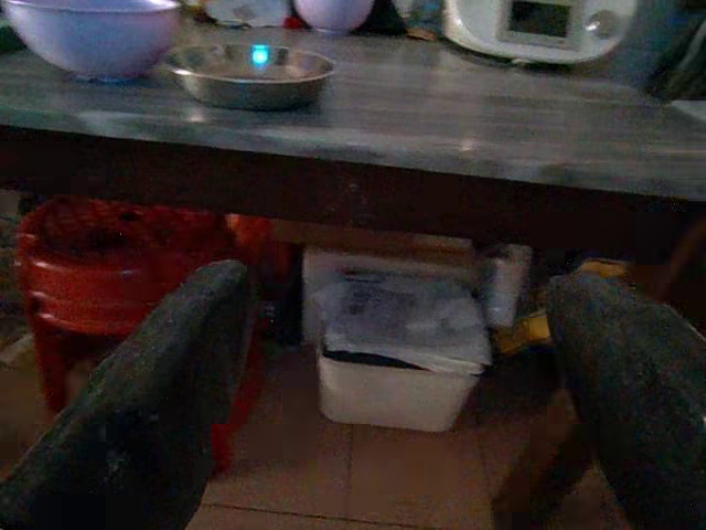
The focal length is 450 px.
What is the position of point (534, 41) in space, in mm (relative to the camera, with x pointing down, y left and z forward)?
(-324, -271, 656)

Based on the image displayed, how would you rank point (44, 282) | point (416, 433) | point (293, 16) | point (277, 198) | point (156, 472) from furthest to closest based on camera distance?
point (416, 433) > point (293, 16) > point (44, 282) > point (277, 198) > point (156, 472)

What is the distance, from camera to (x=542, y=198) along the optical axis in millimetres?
379

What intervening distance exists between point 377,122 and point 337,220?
9.4 cm

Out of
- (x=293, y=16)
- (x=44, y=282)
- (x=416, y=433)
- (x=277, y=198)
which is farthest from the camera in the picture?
(x=416, y=433)

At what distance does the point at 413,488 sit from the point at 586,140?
0.735 m

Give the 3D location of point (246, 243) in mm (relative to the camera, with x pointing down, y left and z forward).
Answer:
(-35, 225, 954)

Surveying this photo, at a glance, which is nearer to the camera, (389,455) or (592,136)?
(592,136)

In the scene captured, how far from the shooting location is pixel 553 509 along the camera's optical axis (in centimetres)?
73.4

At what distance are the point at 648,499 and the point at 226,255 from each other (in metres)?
0.703

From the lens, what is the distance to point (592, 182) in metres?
0.364

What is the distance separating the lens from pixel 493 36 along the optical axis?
25.95 inches

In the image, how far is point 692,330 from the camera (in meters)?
0.072

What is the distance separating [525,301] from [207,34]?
77.4 cm

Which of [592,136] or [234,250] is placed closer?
[592,136]

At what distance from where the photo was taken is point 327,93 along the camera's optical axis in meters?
0.449

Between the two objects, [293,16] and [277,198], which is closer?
[277,198]

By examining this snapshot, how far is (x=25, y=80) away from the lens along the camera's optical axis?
0.405 m

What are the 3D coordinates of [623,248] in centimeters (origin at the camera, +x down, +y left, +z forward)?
(-1.1, -26.1, 42.5)

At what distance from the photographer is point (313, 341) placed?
3.732 ft

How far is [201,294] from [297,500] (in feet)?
2.894

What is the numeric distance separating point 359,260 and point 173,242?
17.04 inches

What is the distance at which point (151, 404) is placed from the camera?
0.060 m
